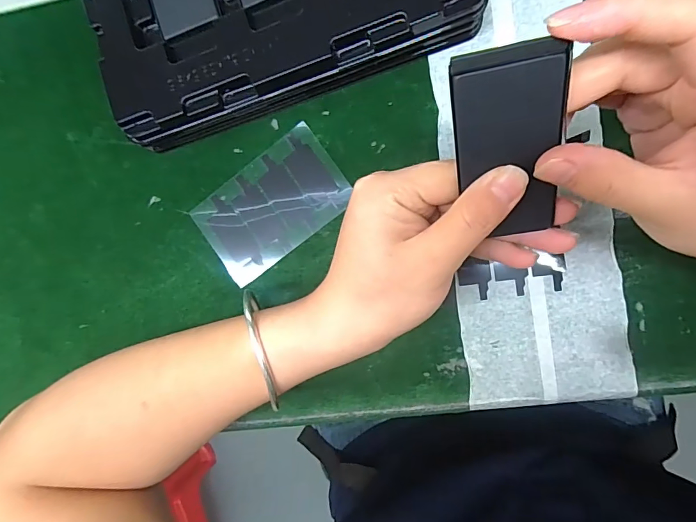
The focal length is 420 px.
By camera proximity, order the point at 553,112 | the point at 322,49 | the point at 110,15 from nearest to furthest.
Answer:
the point at 553,112
the point at 322,49
the point at 110,15

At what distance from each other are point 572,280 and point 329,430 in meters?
0.352

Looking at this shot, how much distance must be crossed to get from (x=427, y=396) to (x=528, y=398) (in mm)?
59

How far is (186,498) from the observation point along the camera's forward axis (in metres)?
1.032

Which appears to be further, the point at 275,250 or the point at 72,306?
the point at 72,306

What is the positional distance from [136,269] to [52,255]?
6.3 centimetres

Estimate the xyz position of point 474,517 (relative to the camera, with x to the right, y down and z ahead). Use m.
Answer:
(0.075, 0.151, 0.242)

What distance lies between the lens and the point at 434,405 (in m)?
0.253

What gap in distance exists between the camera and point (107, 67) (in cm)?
25.2

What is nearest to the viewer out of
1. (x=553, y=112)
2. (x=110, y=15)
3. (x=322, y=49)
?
(x=553, y=112)

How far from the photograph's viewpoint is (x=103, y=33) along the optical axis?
25.4cm

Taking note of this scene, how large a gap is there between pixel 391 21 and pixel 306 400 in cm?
22.6

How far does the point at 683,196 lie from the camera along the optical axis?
0.470 ft

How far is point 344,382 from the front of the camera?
0.262 metres

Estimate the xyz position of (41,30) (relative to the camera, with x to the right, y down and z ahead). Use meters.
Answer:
(-0.208, -0.157, 0.293)

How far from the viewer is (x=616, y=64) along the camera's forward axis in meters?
0.138

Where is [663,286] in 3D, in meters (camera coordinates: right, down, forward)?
(0.178, 0.014, 0.227)

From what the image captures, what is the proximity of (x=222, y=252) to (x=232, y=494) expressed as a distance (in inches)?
41.91

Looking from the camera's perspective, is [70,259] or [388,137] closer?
[388,137]

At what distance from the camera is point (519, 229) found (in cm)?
18.0

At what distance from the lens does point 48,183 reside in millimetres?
291

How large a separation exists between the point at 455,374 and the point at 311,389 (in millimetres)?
89

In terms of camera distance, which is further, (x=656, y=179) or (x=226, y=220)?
(x=226, y=220)
